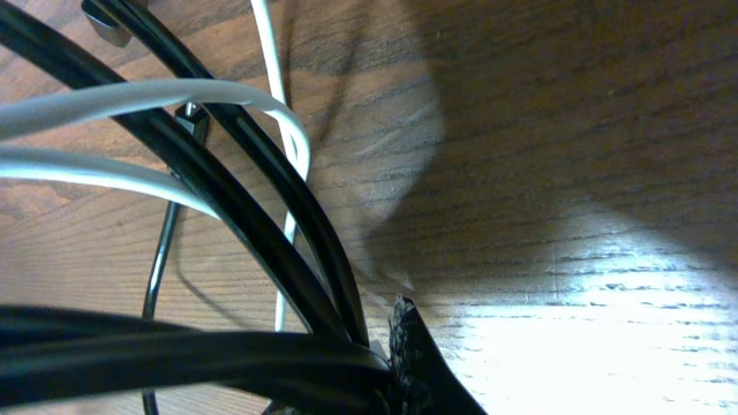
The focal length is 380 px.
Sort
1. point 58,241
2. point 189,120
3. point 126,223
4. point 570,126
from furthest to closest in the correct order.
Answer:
point 58,241 > point 126,223 > point 189,120 > point 570,126

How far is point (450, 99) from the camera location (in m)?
0.078

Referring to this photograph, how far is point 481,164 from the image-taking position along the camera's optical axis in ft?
0.263

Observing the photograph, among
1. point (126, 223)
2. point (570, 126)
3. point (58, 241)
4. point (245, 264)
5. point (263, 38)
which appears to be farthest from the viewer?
point (58, 241)

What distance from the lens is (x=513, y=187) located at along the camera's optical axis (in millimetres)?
79

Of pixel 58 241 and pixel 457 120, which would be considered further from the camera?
pixel 58 241

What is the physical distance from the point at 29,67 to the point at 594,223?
0.207 metres

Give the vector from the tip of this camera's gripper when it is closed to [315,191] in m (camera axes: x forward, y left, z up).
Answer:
(0.011, 0.014, 0.039)

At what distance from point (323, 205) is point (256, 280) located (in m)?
0.049

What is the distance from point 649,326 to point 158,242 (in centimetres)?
16.9

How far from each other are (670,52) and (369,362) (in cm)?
7.1

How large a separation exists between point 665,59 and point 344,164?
0.219ft

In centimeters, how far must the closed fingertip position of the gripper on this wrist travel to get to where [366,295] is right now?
1.9

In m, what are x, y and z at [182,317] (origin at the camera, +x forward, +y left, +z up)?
(0.177, 0.087, -0.053)

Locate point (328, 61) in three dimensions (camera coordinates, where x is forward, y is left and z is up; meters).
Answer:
(0.088, 0.009, 0.034)

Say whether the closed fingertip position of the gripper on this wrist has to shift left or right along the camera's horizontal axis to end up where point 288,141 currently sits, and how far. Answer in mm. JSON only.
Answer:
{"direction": "left", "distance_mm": 20}

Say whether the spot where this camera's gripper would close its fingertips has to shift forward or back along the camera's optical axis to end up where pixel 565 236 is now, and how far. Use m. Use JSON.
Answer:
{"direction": "back", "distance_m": 0.017}

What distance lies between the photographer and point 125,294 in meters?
0.198

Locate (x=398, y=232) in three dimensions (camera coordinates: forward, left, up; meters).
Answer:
(0.097, -0.009, -0.007)

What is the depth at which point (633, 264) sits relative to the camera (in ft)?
0.241

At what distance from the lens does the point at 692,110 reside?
6.0 cm

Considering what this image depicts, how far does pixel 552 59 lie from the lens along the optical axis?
0.066 meters

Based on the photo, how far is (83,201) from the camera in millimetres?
178

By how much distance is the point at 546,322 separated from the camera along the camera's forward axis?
8.8 centimetres

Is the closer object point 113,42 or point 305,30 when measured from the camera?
point 305,30

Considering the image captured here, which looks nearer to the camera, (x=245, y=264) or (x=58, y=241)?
(x=245, y=264)

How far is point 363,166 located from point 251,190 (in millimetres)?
42
